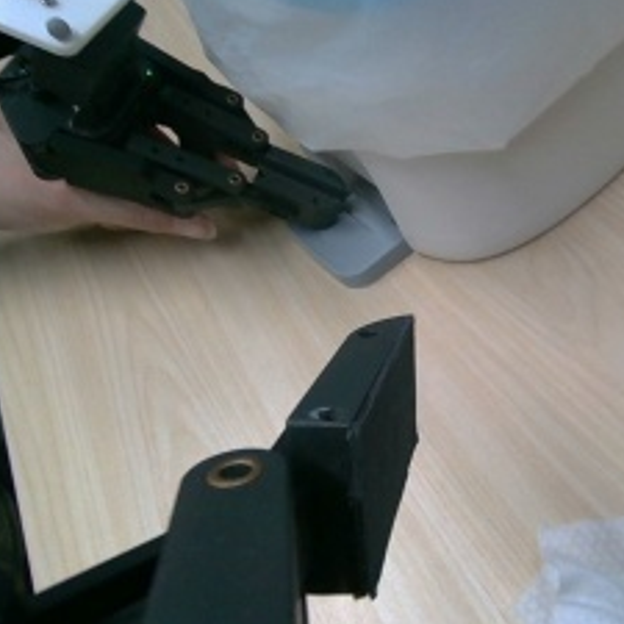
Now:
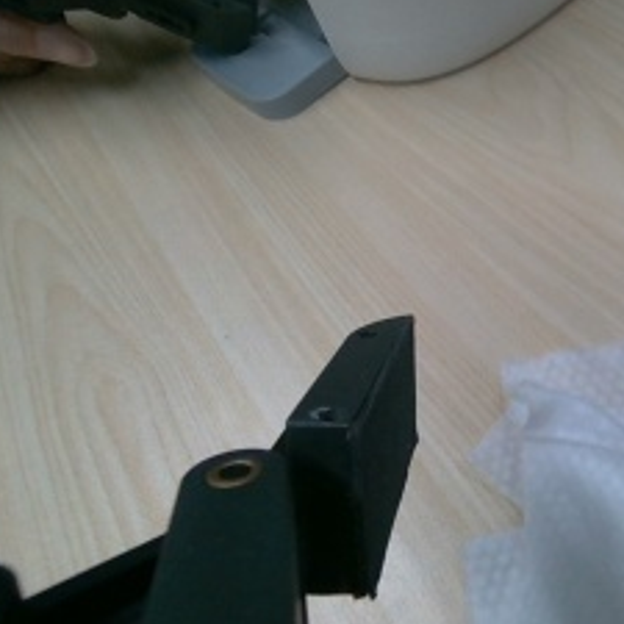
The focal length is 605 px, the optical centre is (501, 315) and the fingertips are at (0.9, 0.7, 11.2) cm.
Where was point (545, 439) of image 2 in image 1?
[571, 603]
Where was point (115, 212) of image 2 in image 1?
[224, 364]
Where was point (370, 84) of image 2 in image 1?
[432, 260]
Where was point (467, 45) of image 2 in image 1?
[514, 229]
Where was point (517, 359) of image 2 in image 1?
[550, 523]
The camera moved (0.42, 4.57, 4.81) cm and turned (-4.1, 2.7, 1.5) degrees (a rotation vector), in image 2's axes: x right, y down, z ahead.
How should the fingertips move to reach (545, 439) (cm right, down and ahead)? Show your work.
Match in image 1: (571, 603)
Lens distortion: small
Without the rotation = (571, 603) rotated by (4.1, -2.7, -1.5) degrees = (547, 549)
Shift in y = 549 − 439 = 110 px
Pixels from centre = 549 − 315 = 234 px
Depth = (focal length × move down − pixels from centre × move ahead) / shift = (605 × 4.57 − 234 × 4.81) / 110 = (2764.85 − 1125.54) / 110 = 1639.31 / 110 = 14.9 cm
Right of the camera = (x − centre x) × depth / focal length = (545 − 501) × 14.9 / 605 = 1.1 cm
Down from the camera = (y − centre y) × depth / focal length = (439 − 315) × 14.9 / 605 = 3.1 cm
Offset = (right, down, depth) − fingertips = (1.1, 3.1, 14.9) − (0.9, 0.7, 11.2) = (0.2, 2.4, 3.7) cm
Between the fingers? no
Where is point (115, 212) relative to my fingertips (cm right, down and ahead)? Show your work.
Match in image 1: (224, 364)
Lens distortion: small
Without the rotation = (224, 364) rotated by (4.1, -2.7, -1.5) degrees = (191, 329)
Shift in y = 329 − 212 = 117 px
Pixels from centre = 329 − 315 = 14 px
Depth = (focal length × move down − pixels from centre × move ahead) / shift = (605 × 4.57 − 14 × 4.81) / 117 = (2764.85 − 67.34) / 117 = 2697.51 / 117 = 23.1 cm
Right of the camera ≈ -14.9 cm
Down from the camera ≈ -4.0 cm
Offset = (right, down, depth) − fingertips = (-14.9, -4.0, 23.1) − (0.9, 0.7, 11.2) = (-15.8, -4.7, 11.9) cm
Between the fingers? no
